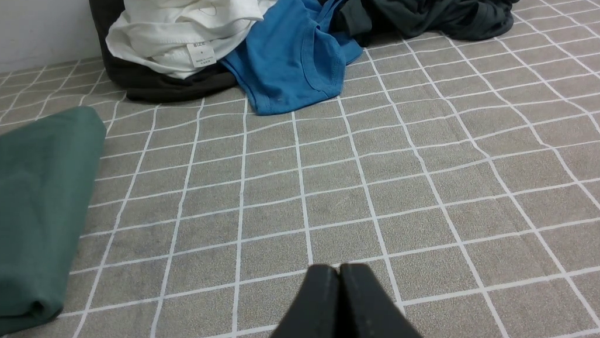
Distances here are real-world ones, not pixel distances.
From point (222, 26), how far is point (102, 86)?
0.20 m

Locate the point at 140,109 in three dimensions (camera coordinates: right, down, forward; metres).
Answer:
(-0.172, -0.064, 0.581)

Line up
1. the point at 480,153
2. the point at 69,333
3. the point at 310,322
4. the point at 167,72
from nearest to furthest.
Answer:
the point at 310,322 → the point at 69,333 → the point at 480,153 → the point at 167,72

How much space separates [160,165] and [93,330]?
17.9 centimetres

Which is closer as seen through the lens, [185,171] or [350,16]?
[185,171]

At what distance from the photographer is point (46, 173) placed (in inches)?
15.96

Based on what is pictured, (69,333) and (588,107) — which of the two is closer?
(69,333)

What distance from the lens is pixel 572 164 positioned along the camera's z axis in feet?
1.25

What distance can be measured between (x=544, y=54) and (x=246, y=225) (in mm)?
364

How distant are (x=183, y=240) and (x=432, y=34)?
0.41 meters

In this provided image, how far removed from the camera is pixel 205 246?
37.6cm

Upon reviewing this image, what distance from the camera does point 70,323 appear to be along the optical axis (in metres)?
0.34

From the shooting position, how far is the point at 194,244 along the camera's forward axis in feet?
1.25

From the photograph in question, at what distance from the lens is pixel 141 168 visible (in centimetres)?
47.7

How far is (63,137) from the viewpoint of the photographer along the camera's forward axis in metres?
0.44

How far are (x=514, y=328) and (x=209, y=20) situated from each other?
42.1cm

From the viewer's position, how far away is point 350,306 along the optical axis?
0.09 meters

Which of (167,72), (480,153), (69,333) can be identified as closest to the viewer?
(69,333)

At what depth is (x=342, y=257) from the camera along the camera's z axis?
344mm

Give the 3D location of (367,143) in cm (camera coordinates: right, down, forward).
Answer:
(5.8, -2.2, 45.3)

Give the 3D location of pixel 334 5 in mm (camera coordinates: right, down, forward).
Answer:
(39, -186, 602)

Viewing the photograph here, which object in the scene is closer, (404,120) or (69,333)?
(69,333)

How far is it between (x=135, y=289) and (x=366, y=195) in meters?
0.17
